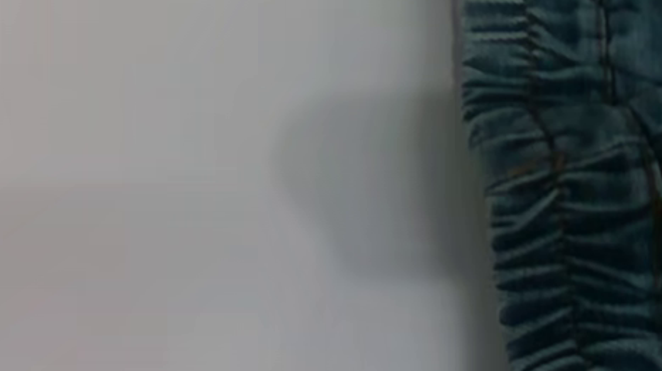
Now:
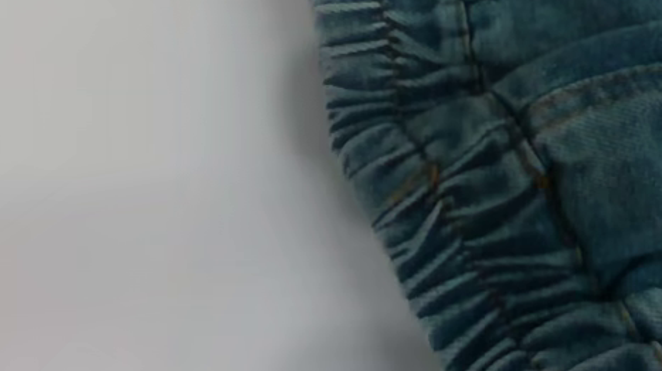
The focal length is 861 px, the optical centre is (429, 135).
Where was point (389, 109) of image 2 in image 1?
[521, 96]
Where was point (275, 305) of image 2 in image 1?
[396, 268]
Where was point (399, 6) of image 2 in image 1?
[541, 4]
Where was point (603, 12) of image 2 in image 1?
out of view
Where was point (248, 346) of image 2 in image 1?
[367, 303]
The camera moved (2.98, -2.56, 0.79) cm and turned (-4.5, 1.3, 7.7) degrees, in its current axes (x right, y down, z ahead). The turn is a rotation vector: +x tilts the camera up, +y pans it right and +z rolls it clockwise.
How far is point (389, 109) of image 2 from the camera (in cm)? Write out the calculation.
Same point in image 1: (521, 96)
Lens distortion: small
Corrected for the turn = (521, 96) rotated by (4.5, -1.3, -7.7) degrees = (491, 17)
Disparity in x = 491 − 389 = 102 px
Pixels from centre = 491 − 429 = 62 px
Depth = (focal length × move right − pixels from centre × move ahead) / disparity = (861 × 2.98 − 62 × 0.79) / 102 = (2565.78 − 48.98) / 102 = 2516.8 / 102 = 24.7 cm
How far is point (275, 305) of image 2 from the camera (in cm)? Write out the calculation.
Same point in image 1: (396, 268)
Lens distortion: small
Corrected for the turn = (396, 268) rotated by (4.5, -1.3, -7.7) degrees = (390, 204)
Disparity in x = 390 − 275 = 115 px
Pixels from centre = 390 − 429 = -39 px
Depth = (focal length × move right − pixels from centre × move ahead) / disparity = (861 × 2.98 − (-39) × 0.79) / 115 = (2565.78 − (-30.81)) / 115 = 2596.59 / 115 = 22.6 cm
